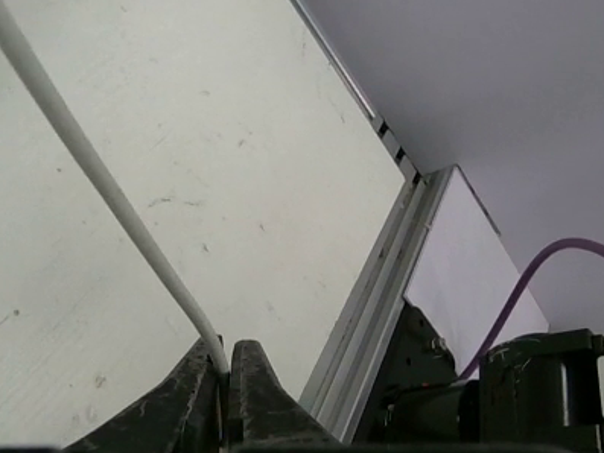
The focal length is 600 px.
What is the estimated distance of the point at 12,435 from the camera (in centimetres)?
22.2

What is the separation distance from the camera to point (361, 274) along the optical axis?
0.444 m

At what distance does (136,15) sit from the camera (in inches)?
13.67

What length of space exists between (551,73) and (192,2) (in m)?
0.309

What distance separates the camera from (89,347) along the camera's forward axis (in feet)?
0.851

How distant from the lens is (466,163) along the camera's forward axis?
604 mm

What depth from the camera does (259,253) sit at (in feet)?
1.196

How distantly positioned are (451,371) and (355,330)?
108mm

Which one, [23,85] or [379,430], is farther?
[379,430]

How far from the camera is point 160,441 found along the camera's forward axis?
0.079m

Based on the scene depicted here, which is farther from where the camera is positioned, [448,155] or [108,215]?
[448,155]

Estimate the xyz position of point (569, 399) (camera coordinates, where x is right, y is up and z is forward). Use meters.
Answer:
(0.136, -0.088, 0.307)

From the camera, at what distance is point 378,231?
0.477 metres

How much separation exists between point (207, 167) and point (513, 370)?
20.6 cm

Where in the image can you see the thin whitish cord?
(63, 128)

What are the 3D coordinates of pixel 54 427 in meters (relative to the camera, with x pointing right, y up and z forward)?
(-0.104, -0.084, 0.235)

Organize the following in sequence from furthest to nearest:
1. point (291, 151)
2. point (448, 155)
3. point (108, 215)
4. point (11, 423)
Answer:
point (448, 155)
point (291, 151)
point (108, 215)
point (11, 423)

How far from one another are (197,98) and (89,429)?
205 millimetres
